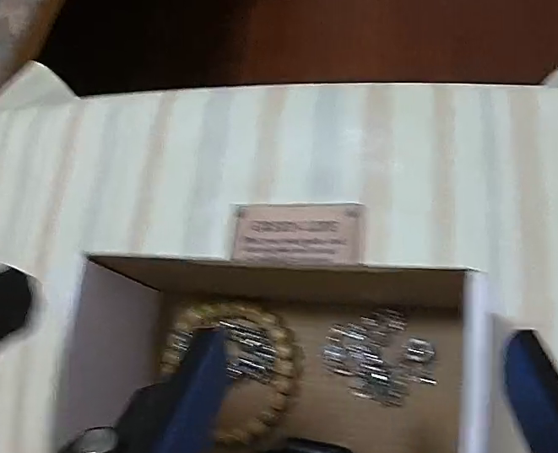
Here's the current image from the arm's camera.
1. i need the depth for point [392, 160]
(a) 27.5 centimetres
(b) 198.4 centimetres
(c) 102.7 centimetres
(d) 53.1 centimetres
a
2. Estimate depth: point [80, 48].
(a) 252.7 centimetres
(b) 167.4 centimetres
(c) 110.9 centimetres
c
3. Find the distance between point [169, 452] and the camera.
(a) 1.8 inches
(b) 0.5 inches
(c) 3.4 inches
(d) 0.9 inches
c
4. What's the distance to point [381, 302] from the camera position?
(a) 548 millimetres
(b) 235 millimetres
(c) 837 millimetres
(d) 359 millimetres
b
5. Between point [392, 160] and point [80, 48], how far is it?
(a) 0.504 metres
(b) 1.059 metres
b
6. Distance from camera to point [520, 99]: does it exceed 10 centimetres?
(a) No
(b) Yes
b
